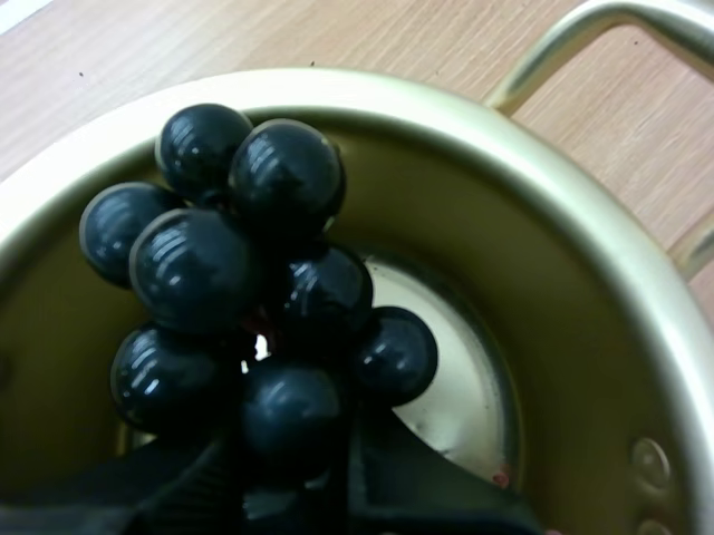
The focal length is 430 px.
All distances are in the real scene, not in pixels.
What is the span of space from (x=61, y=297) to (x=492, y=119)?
4.21 inches

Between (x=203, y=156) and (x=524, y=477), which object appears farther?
(x=524, y=477)

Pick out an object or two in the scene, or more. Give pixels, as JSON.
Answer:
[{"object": "grapes", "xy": [240, 290]}, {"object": "pot", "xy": [580, 280]}]

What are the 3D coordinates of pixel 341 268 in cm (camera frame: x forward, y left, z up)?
(8.5, 0.3, 0.1)

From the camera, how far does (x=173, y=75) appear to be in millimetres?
177

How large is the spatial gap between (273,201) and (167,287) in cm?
2.3

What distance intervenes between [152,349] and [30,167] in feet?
0.16

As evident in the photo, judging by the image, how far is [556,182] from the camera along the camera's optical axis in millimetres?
89

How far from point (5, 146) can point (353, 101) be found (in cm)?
15.9

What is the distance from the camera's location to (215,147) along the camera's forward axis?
0.273ft

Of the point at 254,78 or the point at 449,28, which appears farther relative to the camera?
the point at 449,28

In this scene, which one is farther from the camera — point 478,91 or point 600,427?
point 478,91

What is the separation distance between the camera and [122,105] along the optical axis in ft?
0.57

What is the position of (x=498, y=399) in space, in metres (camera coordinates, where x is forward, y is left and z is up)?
(0.141, -0.045, -0.042)

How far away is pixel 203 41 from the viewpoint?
0.18 metres

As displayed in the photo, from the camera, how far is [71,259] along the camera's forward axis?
0.10 m

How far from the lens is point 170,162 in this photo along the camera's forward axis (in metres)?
0.08

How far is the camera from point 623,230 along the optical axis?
86 mm
